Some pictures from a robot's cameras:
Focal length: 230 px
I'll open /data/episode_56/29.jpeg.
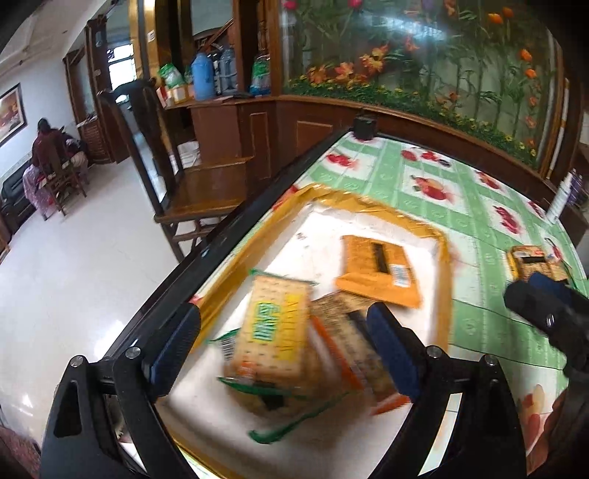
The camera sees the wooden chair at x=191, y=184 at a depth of 0.926 m.
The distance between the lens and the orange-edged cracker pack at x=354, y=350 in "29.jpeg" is 0.140 m.
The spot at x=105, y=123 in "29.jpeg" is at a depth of 2.174 m.
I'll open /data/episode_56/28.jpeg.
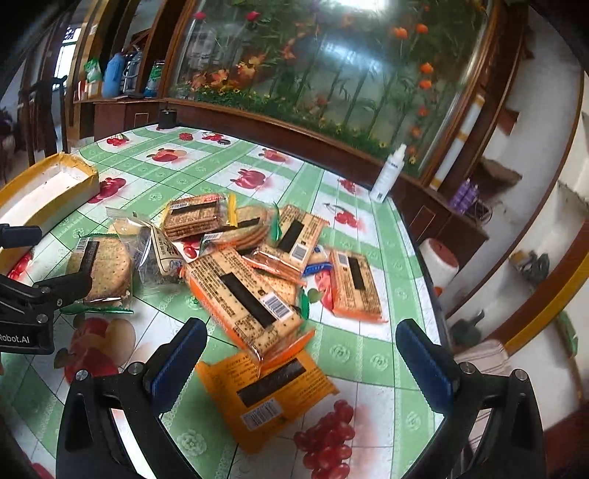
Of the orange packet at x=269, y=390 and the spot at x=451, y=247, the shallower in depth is the orange packet at x=269, y=390.
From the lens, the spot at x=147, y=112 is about 1.023 m away.
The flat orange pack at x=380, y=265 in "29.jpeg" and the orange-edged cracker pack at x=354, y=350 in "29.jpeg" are 0.084 m apart.
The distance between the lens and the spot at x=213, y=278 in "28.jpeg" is 0.182 m.
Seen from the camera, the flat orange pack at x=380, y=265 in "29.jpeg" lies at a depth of 0.192 m.
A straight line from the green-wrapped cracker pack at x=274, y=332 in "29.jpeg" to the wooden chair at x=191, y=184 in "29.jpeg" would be 0.929 m long.
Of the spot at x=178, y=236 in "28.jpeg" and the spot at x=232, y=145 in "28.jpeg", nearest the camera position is the spot at x=178, y=236 in "28.jpeg".
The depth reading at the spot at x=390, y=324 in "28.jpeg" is 0.266 m.
